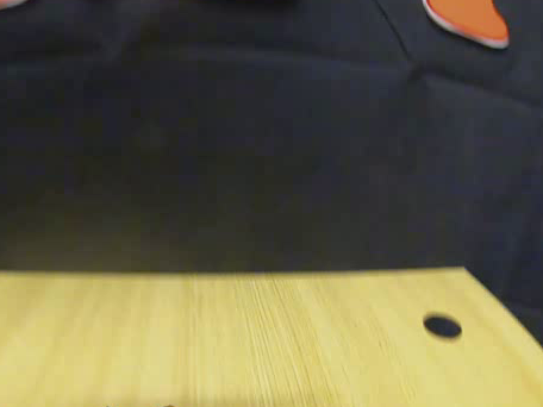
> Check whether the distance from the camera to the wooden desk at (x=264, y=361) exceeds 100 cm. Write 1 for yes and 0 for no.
0
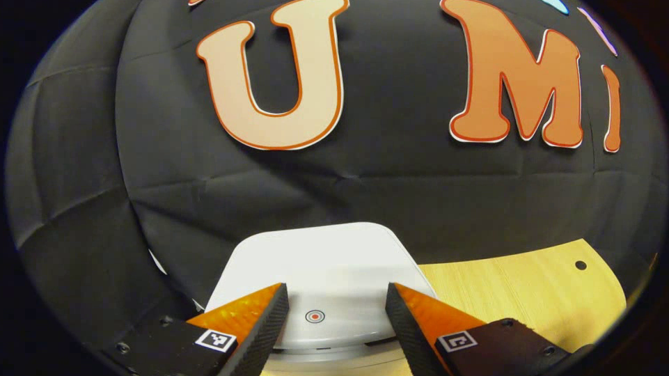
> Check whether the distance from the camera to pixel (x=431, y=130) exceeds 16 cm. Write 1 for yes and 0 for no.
1
